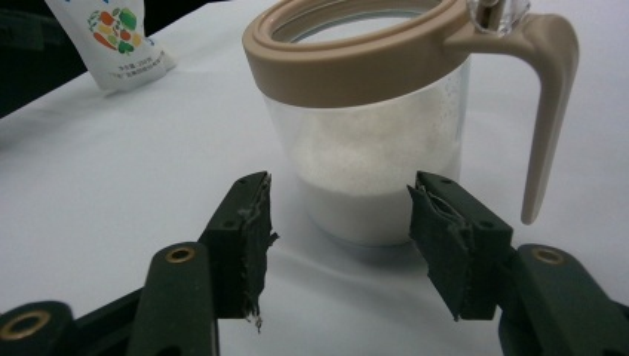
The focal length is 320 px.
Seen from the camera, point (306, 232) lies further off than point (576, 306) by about 11.1 centimeters.
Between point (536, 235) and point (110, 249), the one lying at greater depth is point (110, 249).
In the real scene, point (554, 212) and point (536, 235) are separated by 1.5 centimeters, point to point.
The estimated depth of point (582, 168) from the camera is 15.3 centimeters.
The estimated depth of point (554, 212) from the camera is 14.0 centimeters.
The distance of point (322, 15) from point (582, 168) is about 14.2 centimeters.
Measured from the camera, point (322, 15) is 14.3 centimeters away.
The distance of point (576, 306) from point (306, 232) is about 12.1 centimeters.
